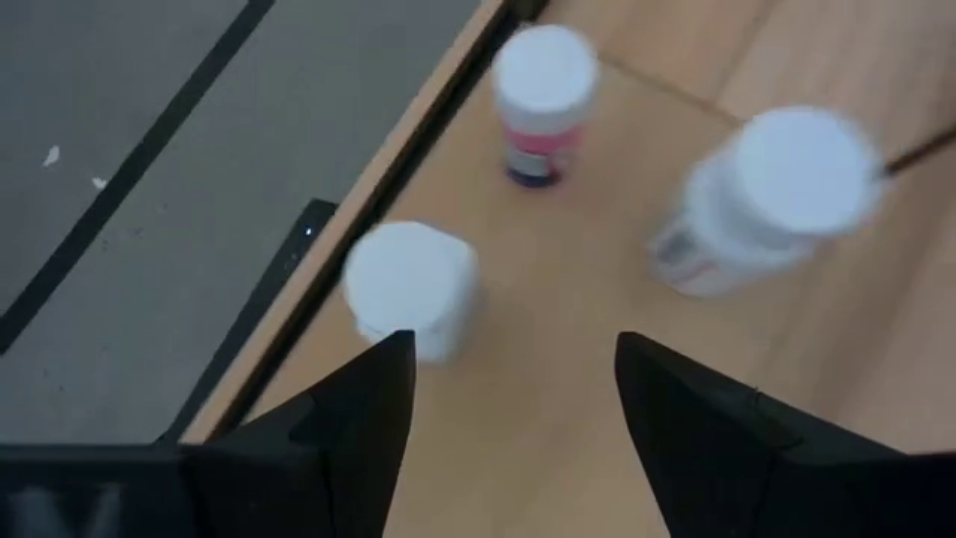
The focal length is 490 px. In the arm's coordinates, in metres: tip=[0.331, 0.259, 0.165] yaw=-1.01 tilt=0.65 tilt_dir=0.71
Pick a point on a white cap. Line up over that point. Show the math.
White cap: pixel (545, 60)
Where the gripper would land: (533, 391)
Error right in the picture ≈ 0.009 m
Error up in the picture ≈ 0.115 m
Picture right, in the arm's axes = (cos(yaw), sin(yaw)) = (cos(-1.01), sin(-1.01)) = (0.532, -0.847)
Picture up, in the arm's axes = (-sin(yaw), cos(yaw)) = (0.847, 0.532)
Move = error right × picture right + error up × picture up = 0.009 × (0.532, -0.847) + 0.115 × (0.847, 0.532) = (0.102, 0.054) m
Goal = tip + move = (0.331, 0.259) + (0.102, 0.054) = (0.433, 0.313) m
Length of the move = √(0.102² + 0.054²) = 0.115 m
Lined up before moving (within 0.02 m)? 0.115 ≥ 0.02, so no
